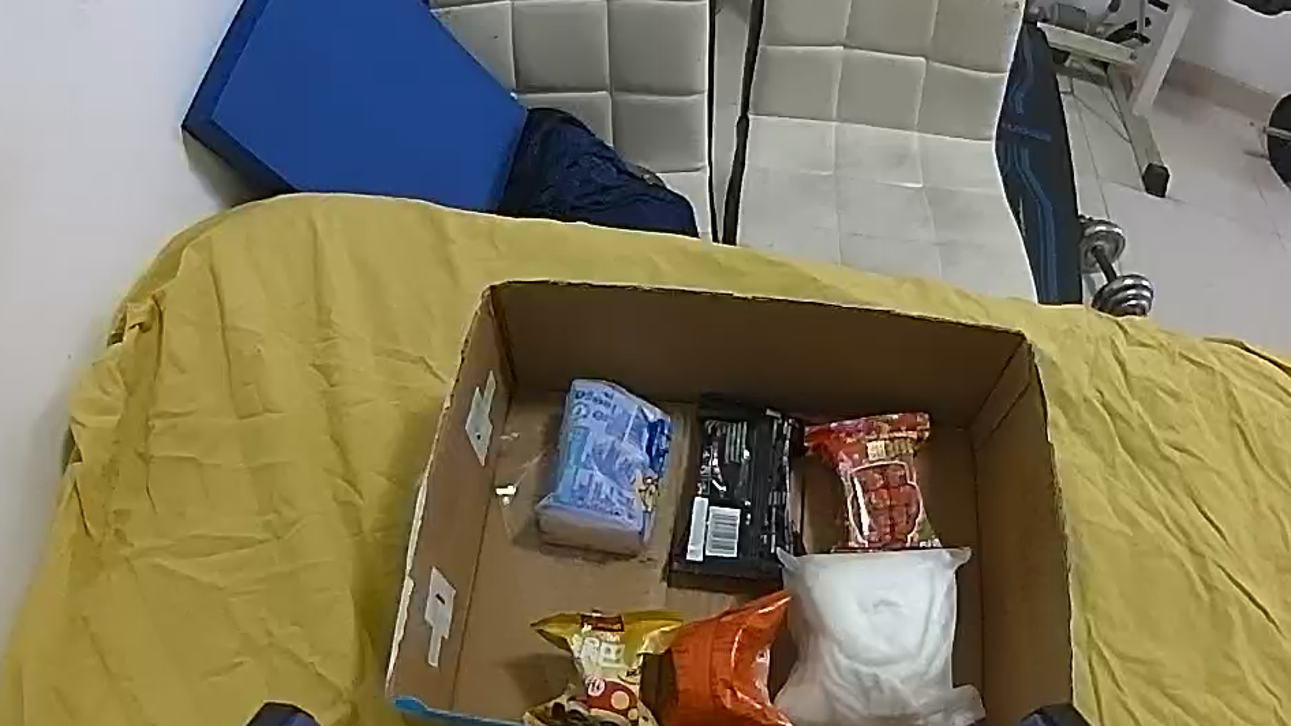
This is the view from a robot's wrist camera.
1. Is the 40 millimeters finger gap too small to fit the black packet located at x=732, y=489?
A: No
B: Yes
B: Yes
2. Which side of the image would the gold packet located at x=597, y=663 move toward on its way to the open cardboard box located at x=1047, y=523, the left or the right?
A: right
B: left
A: right
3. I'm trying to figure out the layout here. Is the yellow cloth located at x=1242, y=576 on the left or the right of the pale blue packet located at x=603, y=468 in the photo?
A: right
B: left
A: right
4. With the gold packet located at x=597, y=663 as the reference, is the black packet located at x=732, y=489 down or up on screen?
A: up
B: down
A: up
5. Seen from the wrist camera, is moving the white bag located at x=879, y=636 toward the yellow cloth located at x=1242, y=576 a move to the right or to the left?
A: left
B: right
B: right
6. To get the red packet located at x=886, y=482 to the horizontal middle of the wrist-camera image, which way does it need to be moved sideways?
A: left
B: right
A: left
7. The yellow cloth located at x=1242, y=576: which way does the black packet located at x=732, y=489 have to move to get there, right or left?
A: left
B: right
B: right
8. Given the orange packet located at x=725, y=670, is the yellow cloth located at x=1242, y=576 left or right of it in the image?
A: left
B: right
B: right
